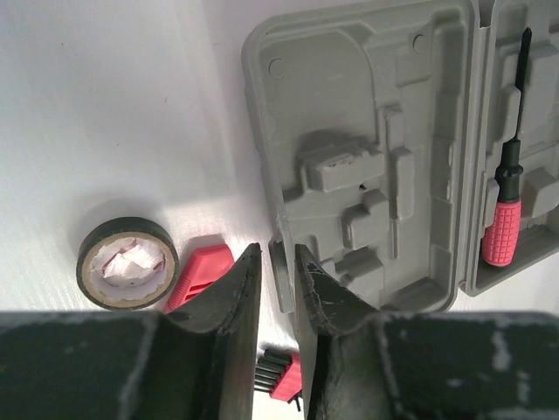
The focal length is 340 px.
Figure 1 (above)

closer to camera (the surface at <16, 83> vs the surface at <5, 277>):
surface at <16, 83>
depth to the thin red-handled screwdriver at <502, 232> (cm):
24.1
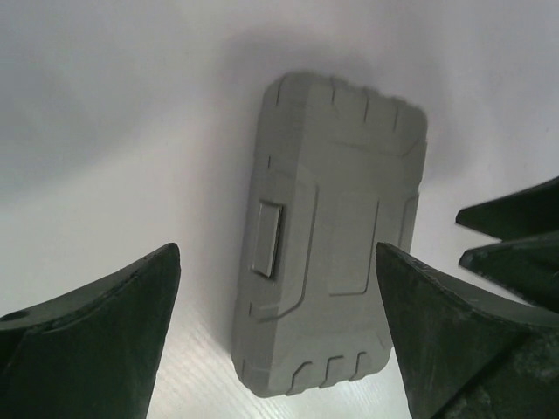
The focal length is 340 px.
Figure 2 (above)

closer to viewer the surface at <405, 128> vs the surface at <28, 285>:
surface at <28, 285>
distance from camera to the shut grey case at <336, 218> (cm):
20.8
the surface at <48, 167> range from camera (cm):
17.3
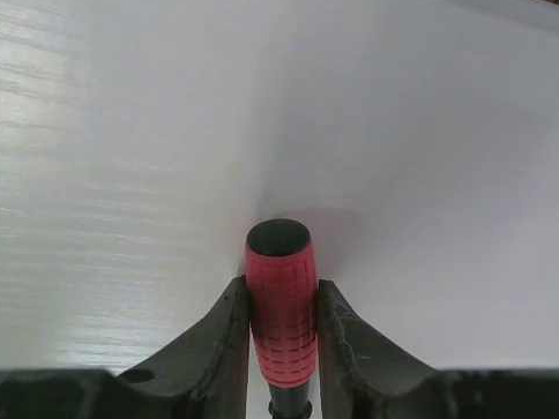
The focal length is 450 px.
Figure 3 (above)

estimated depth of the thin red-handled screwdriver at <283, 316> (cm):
13.1
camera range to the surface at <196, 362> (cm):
8.0
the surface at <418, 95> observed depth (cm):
13.4
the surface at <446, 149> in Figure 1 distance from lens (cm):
20.1
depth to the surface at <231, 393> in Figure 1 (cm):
6.6
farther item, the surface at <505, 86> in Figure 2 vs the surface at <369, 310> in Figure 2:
surface at <505, 86> in Figure 2
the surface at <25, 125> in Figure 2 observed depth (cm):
16.6
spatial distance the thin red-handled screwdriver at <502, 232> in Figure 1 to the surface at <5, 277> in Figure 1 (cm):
29.2
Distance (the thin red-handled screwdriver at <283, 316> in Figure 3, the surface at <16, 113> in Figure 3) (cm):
9.1
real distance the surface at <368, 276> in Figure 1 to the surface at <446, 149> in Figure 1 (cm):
8.9
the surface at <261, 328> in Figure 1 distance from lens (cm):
21.0
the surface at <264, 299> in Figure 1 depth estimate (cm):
20.3
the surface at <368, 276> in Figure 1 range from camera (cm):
20.8
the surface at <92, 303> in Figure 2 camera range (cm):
8.3
